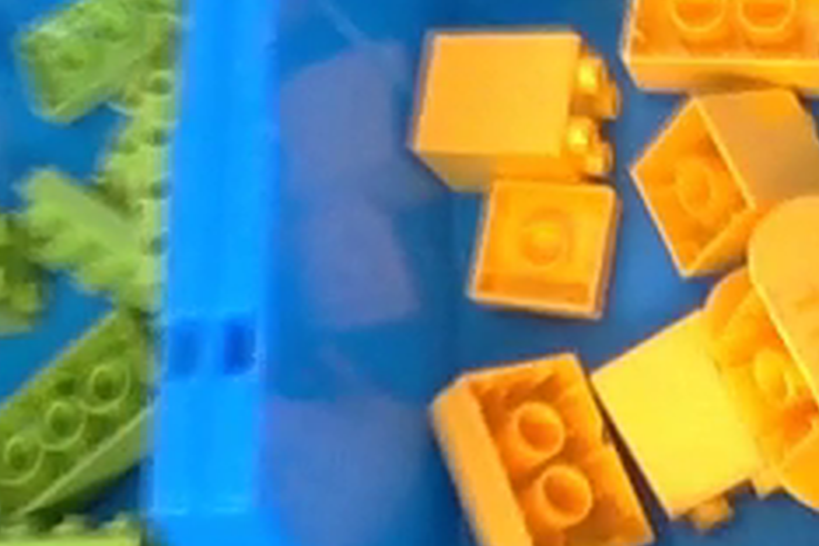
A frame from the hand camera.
Cropping steadily from the left border, which object starts losing pixels first: the green lego at (82, 54) or the small square orange lego at (547, 232)?
the green lego
Someone faces the lens and wants the green lego at (82, 54). Starting from the small square orange lego at (547, 232), which way should they reach, their right or left?
right
